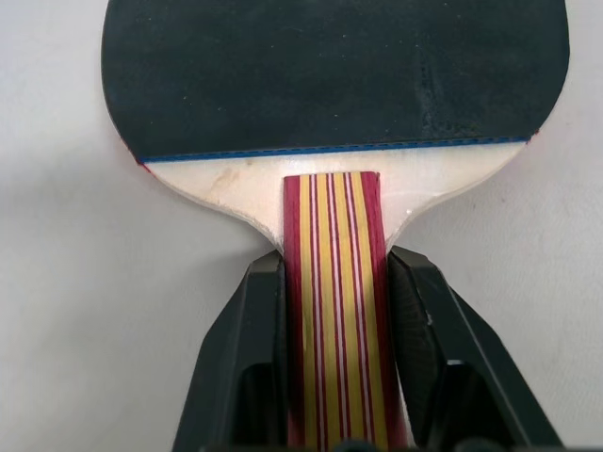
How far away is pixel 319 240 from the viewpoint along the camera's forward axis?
86 mm

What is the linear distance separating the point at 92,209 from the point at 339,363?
8.9cm

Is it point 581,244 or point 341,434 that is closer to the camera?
point 341,434

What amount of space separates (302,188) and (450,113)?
0.159 ft

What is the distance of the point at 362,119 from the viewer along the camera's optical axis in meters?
0.104

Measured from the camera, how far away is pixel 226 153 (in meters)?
0.102

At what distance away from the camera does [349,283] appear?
0.269 ft

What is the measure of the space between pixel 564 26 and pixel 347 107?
0.240 ft

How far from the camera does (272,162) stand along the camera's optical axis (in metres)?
0.101

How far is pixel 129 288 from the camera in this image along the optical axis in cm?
10.7

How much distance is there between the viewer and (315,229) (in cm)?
8.7

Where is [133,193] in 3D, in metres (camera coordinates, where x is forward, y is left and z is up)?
(0.117, 0.052, 0.010)

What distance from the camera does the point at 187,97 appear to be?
0.351 feet

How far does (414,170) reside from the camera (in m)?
0.100

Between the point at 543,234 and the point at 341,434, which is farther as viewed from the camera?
the point at 543,234

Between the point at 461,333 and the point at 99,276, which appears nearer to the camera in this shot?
the point at 461,333

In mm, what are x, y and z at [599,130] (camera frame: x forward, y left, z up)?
(122, -101, 32)

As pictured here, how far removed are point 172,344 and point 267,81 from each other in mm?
79

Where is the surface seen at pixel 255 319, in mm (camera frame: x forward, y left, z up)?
(65, 7, -17)

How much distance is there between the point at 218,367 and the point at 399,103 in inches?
3.31

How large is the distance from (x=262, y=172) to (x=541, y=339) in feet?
0.294
